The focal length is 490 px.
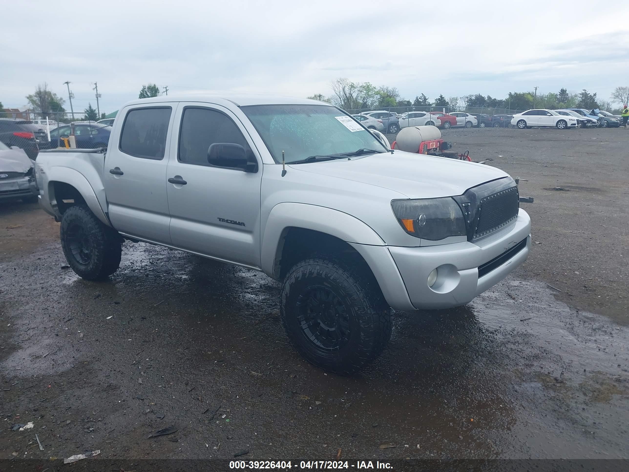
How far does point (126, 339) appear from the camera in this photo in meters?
4.18

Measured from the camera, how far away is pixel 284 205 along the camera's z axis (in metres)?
3.52

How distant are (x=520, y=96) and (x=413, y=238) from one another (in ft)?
251

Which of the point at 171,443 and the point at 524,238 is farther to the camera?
the point at 524,238

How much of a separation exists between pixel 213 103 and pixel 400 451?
3063mm

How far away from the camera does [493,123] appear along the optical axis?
126ft

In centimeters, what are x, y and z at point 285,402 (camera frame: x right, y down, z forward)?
(-19, 110, 324)

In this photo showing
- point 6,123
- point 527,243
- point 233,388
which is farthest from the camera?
point 6,123

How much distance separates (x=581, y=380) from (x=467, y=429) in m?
1.05

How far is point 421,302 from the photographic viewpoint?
10.2ft

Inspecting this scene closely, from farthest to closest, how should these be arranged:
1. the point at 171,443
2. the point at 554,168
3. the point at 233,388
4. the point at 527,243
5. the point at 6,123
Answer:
the point at 554,168
the point at 6,123
the point at 527,243
the point at 233,388
the point at 171,443

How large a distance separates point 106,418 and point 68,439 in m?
0.25

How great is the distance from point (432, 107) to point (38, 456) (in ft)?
130

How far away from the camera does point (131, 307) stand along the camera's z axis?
486 cm

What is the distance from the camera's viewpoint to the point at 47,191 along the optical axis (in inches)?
218

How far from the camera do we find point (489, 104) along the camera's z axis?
6272 cm

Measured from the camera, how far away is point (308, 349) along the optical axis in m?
3.58

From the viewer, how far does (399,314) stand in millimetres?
4613

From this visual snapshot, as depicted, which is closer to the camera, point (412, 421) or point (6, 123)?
point (412, 421)

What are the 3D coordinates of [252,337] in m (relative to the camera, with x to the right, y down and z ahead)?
(-0.53, 0.86, 4.18)

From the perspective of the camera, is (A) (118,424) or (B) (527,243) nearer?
(A) (118,424)

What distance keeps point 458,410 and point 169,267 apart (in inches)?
163

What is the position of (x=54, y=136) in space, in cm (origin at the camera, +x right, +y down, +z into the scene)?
(-987, -378, 1858)
